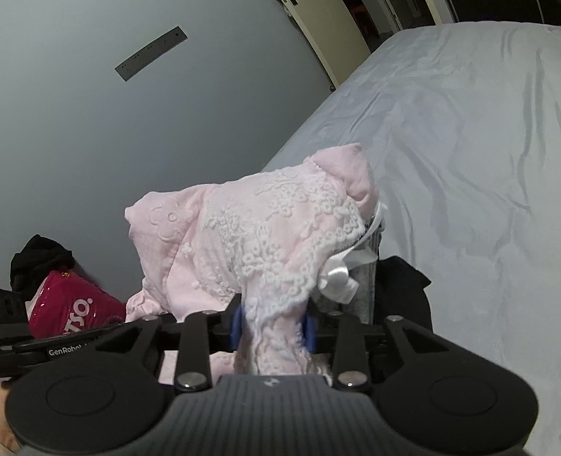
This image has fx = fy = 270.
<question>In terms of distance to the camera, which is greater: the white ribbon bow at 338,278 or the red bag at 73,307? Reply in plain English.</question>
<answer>Comparing the white ribbon bow at 338,278 with the red bag at 73,307, the object at greater depth is the red bag.</answer>
